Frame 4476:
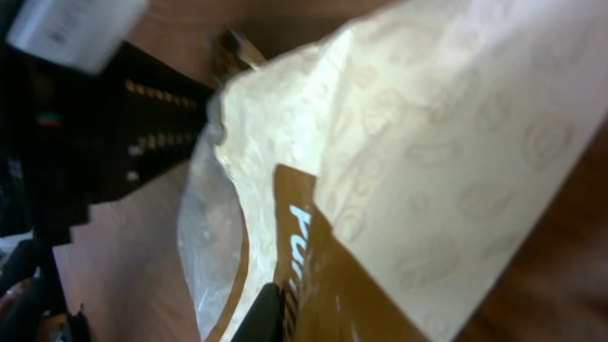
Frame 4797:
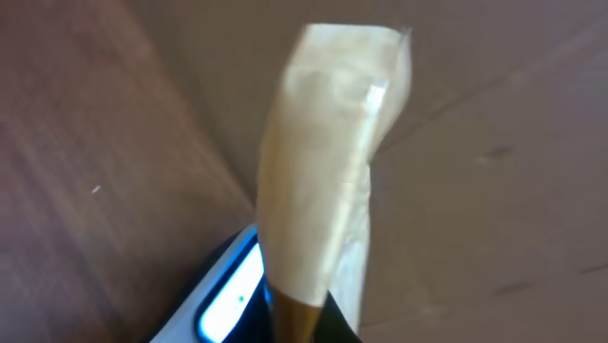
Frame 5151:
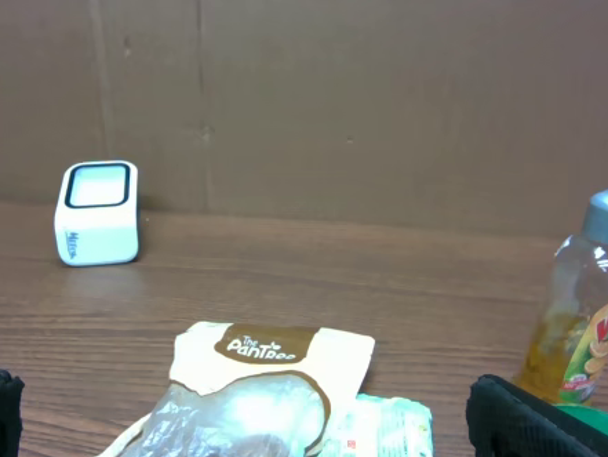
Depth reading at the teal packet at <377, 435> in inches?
The camera is 11.0 inches from the teal packet at <377, 435>.
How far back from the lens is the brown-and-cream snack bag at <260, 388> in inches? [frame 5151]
The depth is 11.2 inches.
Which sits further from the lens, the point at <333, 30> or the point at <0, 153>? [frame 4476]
The point at <333, 30>, I'd say.
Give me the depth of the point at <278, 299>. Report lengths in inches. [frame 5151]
Roughly 17.7 inches.
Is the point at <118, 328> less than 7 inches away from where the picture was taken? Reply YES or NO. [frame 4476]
NO
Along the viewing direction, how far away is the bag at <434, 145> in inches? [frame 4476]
5.1 inches from the camera.
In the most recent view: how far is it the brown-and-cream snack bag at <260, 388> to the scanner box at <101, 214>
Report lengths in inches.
Straight line: 11.8 inches.
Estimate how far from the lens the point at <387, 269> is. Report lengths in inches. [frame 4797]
Estimated at 11.2 inches.
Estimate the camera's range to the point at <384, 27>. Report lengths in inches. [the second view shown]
Depth: 9.2 inches.
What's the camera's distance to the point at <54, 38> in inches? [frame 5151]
Around 22.0 inches.
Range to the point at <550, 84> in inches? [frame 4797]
It's roughly 7.5 inches from the lens.
